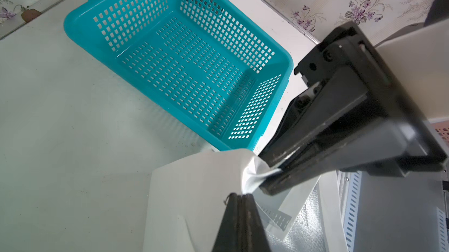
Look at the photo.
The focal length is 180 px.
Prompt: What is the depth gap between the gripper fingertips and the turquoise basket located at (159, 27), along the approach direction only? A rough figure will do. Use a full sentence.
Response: Along the tool axis, the turquoise basket located at (159, 27) sits beyond the tool tip by 40 cm.

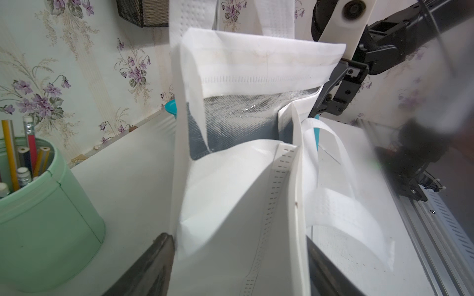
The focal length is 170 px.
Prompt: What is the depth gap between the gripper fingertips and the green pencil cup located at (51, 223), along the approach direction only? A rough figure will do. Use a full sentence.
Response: Along the tool axis, the green pencil cup located at (51, 223) sits beyond the tool tip by 6 cm.

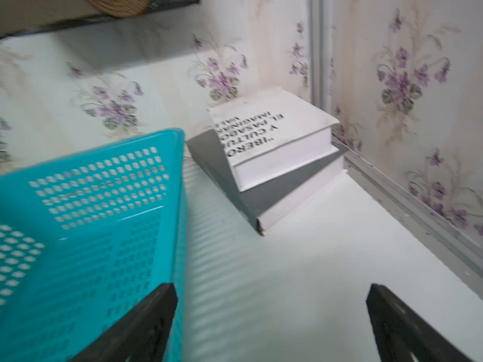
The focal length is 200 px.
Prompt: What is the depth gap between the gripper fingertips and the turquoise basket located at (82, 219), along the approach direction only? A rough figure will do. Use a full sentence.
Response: Along the tool axis, the turquoise basket located at (82, 219) sits beyond the tool tip by 18 cm.

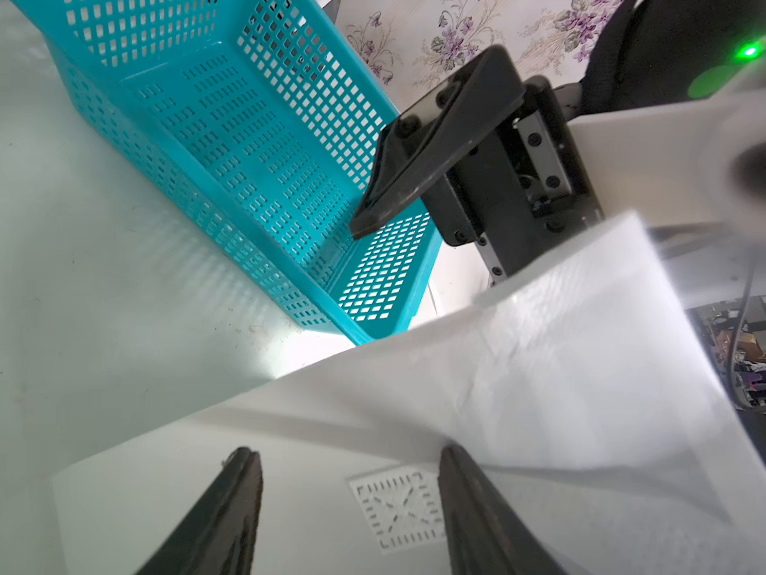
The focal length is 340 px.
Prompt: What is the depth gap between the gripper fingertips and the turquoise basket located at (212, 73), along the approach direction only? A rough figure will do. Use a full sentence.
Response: Along the tool axis, the turquoise basket located at (212, 73) sits beyond the tool tip by 36 cm.

